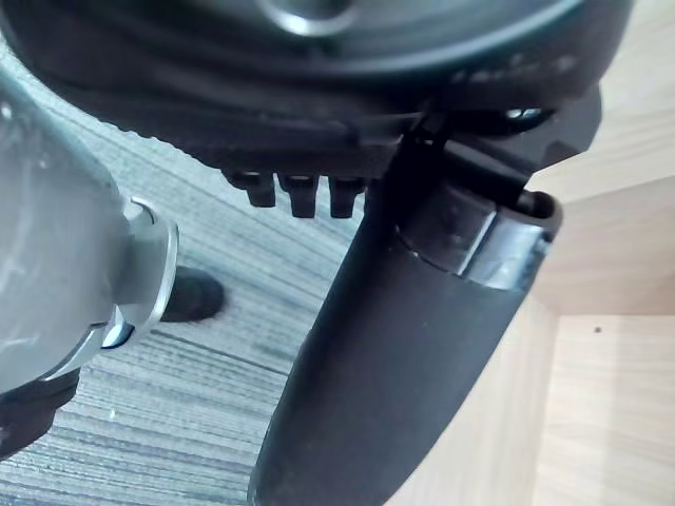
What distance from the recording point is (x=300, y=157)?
0.233 ft

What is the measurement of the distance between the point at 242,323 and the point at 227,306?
31 mm

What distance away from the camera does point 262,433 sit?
1.440ft

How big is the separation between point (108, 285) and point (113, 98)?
136 mm

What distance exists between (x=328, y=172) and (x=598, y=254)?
0.496m

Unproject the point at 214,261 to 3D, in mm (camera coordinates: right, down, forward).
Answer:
(-188, -10, 437)

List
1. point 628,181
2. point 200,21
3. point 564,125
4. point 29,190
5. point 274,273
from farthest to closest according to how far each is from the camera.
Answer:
point 274,273 > point 628,181 > point 29,190 > point 564,125 > point 200,21

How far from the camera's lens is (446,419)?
0.063 metres

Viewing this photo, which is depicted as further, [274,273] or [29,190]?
[274,273]

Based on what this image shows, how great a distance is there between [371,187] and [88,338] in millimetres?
146

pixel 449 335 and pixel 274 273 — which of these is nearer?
pixel 449 335

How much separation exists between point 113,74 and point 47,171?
0.086 meters

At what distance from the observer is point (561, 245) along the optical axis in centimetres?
45.1

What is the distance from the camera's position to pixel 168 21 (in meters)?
0.036

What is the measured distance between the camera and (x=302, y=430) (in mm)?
64

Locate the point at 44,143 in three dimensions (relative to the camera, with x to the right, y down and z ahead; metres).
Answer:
(-0.095, -0.039, 0.097)

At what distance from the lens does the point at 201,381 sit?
41.1cm

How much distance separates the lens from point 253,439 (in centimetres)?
43.3

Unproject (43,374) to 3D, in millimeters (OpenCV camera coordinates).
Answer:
(-115, 39, 117)

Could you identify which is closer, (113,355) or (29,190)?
(29,190)

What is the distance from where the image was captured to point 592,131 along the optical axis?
6.4 cm

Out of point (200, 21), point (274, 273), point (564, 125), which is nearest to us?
point (200, 21)

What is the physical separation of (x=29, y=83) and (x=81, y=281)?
0.414 metres
